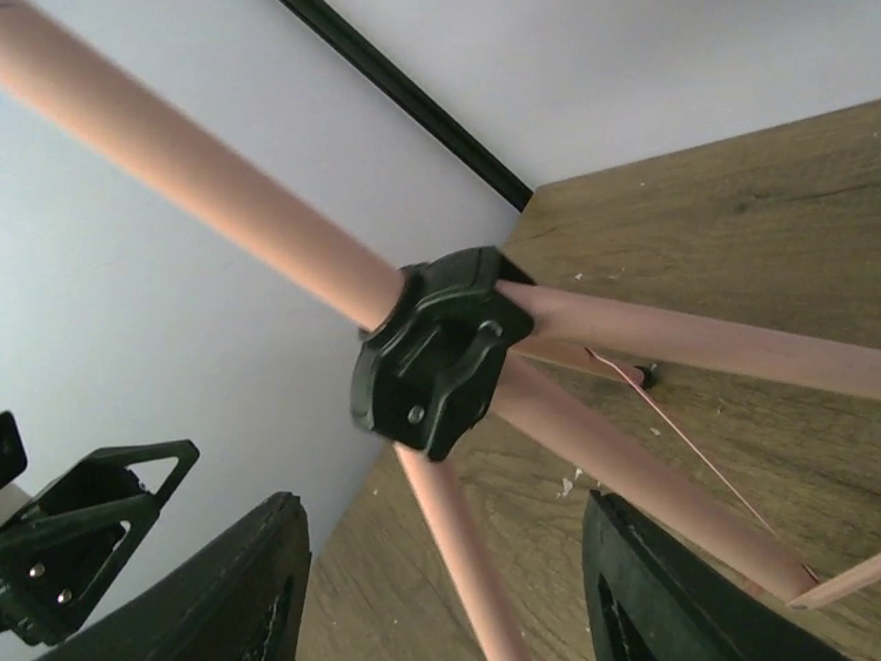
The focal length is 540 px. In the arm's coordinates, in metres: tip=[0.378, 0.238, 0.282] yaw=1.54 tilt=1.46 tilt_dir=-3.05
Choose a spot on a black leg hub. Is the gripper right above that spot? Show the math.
Black leg hub: at (434, 351)
Where the gripper would land: below the image
Gap right in the image ≈ -0.003 m
Gap up in the image ≈ 0.052 m
Image right, in the arm's axes = (cos(yaw), sin(yaw)) = (cos(1.54), sin(1.54)) = (0.031, 1.000)
Image up, in the arm's axes = (-sin(yaw), cos(yaw)) = (-1.000, 0.031)
Move = gap right × image right + gap up × image up = -0.003 × (0.031, 1.000) + 0.052 × (-1.000, 0.031) = (-0.052, -0.001) m
Goal = tip + move = (0.378, 0.238) + (-0.052, -0.001) = (0.326, 0.237) m
Length of the move = √((-0.052)² + (-0.001)²) = 0.052 m
Lined up (within 0.02 m)? 0.052 ≥ 0.02, so no
